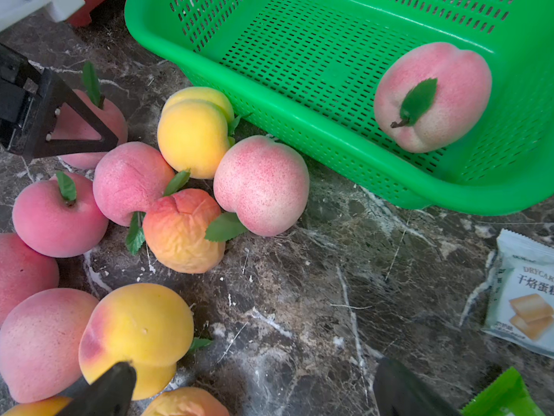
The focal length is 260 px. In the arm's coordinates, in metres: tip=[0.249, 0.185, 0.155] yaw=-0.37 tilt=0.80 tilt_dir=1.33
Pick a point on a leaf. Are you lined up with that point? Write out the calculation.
Leaf: pixel (225, 227)
Spot straight below the gripper: (279, 343)
Error right in the image ≈ -0.040 m
Error up in the image ≈ 0.085 m
Image right, in the arm's axes = (cos(yaw), sin(yaw)) = (cos(-0.37), sin(-0.37)) = (0.932, -0.362)
Image up, in the arm's axes = (-sin(yaw), cos(yaw)) = (0.362, 0.932)
Move = error right × image right + error up × image up = -0.040 × (0.932, -0.362) + 0.085 × (0.362, 0.932) = (-0.007, 0.094) m
New position = tip + move = (0.249, 0.185) + (-0.007, 0.094) = (0.242, 0.279) m
Length of the move = √((-0.007)² + 0.094²) = 0.094 m
Lined up (within 0.02 m)? 0.094 ≥ 0.02, so no
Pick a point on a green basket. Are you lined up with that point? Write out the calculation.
Green basket: pixel (297, 58)
Spot straight below the gripper: (279, 343)
Error right in the image ≈ 0.029 m
Error up in the image ≈ 0.298 m
Image right, in the arm's axes = (cos(yaw), sin(yaw)) = (cos(-0.37), sin(-0.37)) = (0.932, -0.362)
Image up, in the arm's axes = (-sin(yaw), cos(yaw)) = (0.362, 0.932)
Move = error right × image right + error up × image up = 0.029 × (0.932, -0.362) + 0.298 × (0.362, 0.932) = (0.135, 0.267) m
New position = tip + move = (0.249, 0.185) + (0.135, 0.267) = (0.384, 0.452) m
Length of the move = √(0.135² + 0.267²) = 0.299 m
Lined up (within 0.02 m)? 0.299 ≥ 0.02, so no
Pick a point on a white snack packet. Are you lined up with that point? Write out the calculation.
White snack packet: pixel (529, 298)
Spot straight below the gripper: (279, 343)
Error right in the image ≈ 0.197 m
Error up in the image ≈ 0.035 m
Image right, in the arm's axes = (cos(yaw), sin(yaw)) = (cos(-0.37), sin(-0.37)) = (0.932, -0.362)
Image up, in the arm's axes = (-sin(yaw), cos(yaw)) = (0.362, 0.932)
Move = error right × image right + error up × image up = 0.197 × (0.932, -0.362) + 0.035 × (0.362, 0.932) = (0.196, -0.039) m
New position = tip + move = (0.249, 0.185) + (0.196, -0.039) = (0.445, 0.146) m
Length of the move = √(0.196² + (-0.039)²) = 0.200 m
Lined up (within 0.02 m)? 0.200 ≥ 0.02, so no
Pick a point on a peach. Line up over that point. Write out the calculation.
Peach: pixel (460, 71)
Spot straight below the gripper: (279, 343)
Error right in the image ≈ 0.143 m
Error up in the image ≈ 0.180 m
Image right, in the arm's axes = (cos(yaw), sin(yaw)) = (cos(-0.37), sin(-0.37)) = (0.932, -0.362)
Image up, in the arm's axes = (-sin(yaw), cos(yaw)) = (0.362, 0.932)
Move = error right × image right + error up × image up = 0.143 × (0.932, -0.362) + 0.180 × (0.362, 0.932) = (0.198, 0.116) m
New position = tip + move = (0.249, 0.185) + (0.198, 0.116) = (0.447, 0.301) m
Length of the move = √(0.198² + 0.116²) = 0.229 m
Lined up to begin with (within 0.02 m)? 0.229 ≥ 0.02, so no
